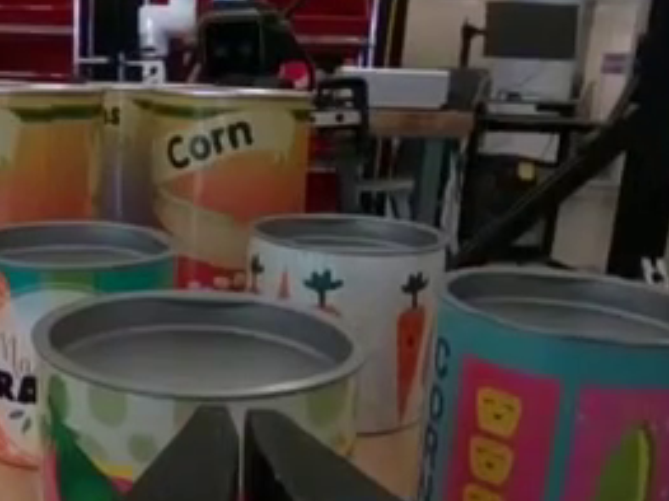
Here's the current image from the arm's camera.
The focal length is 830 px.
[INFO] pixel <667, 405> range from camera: 18.2 cm
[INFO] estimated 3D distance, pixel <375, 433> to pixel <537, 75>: 515.9 cm
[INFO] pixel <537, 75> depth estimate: 517.3 cm
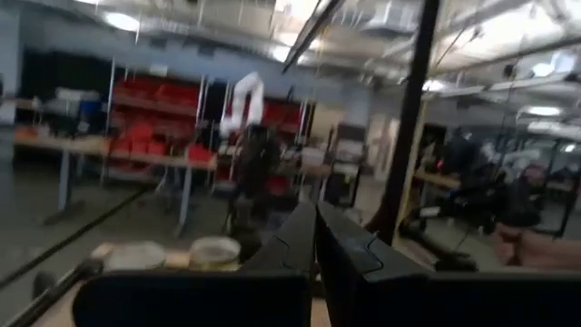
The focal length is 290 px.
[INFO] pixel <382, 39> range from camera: 464.2 cm
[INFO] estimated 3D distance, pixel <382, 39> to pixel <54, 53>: 505.9 cm
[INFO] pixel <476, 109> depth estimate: 478.0 cm
